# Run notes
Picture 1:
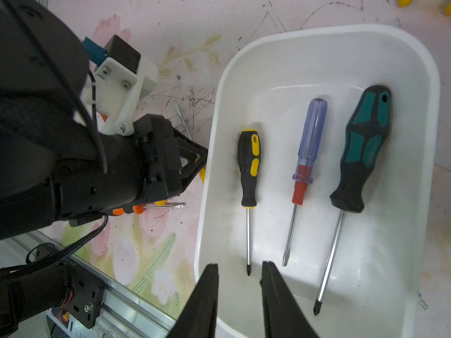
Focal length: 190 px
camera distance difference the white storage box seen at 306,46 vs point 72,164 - 3.5 centimetres.
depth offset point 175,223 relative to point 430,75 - 16.7 centimetres.
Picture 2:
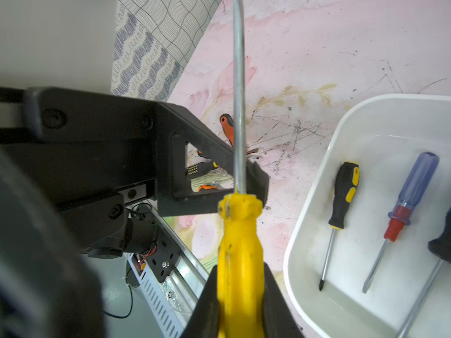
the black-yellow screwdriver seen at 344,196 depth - 23.4 centimetres.
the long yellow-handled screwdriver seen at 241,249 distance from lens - 6.8 centimetres.
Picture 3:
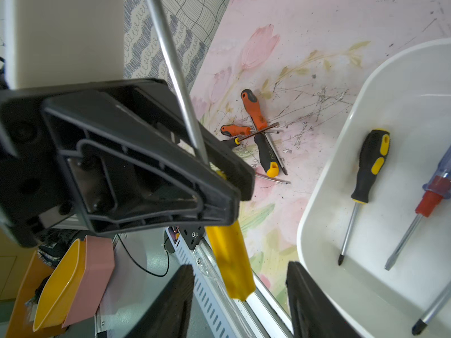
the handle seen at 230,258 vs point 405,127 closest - The handle seen at 230,258.
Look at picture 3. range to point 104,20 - 9.8 centimetres.
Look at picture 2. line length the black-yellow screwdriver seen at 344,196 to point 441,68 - 20.9 centimetres.
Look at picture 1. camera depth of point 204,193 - 18.4 centimetres.
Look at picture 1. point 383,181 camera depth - 16.4 centimetres.
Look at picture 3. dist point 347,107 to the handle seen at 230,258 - 27.5 centimetres.
